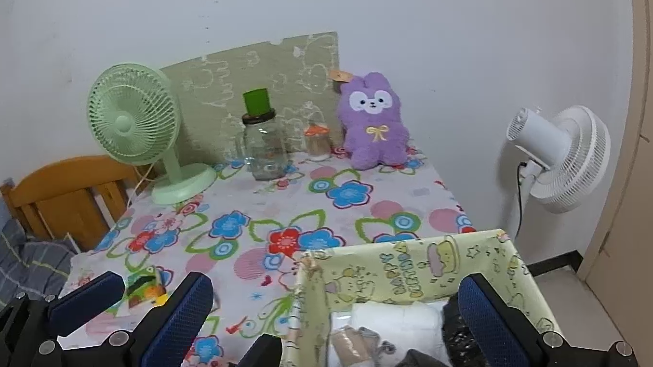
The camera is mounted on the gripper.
**Is it false or true that the purple plush bunny lies on the side of the green cap seen at (258, 103) opposite the left?**
True.

**When pixel columns are numbered from the right, which object has the smaller column index, the purple plush bunny or the green cap seen at (258, 103)?**
The purple plush bunny.

**Trimming one side off the image so that the green desk fan stays in, which side goes, the right or left?**
Right.

**If you kept only the pixel columns with index above width / 2, would the green desk fan still be visible?**
No.

